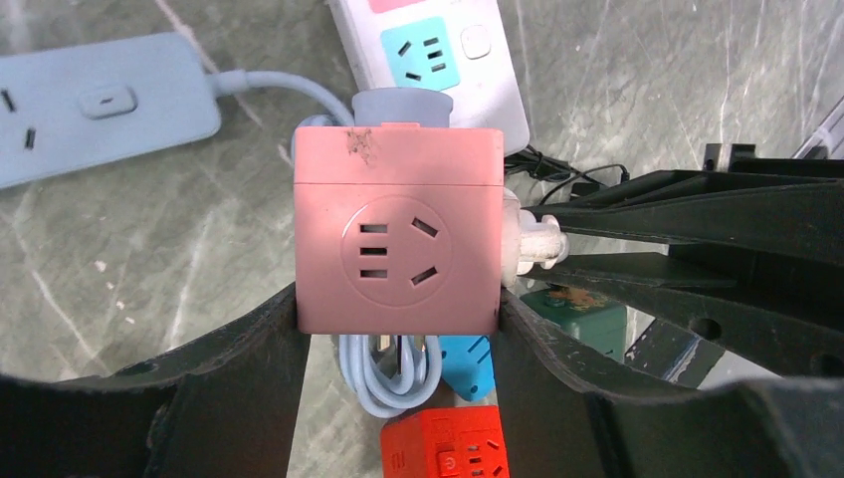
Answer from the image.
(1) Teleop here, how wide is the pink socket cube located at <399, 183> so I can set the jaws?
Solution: 5.7 centimetres
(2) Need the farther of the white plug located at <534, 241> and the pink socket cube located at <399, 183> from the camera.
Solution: the white plug
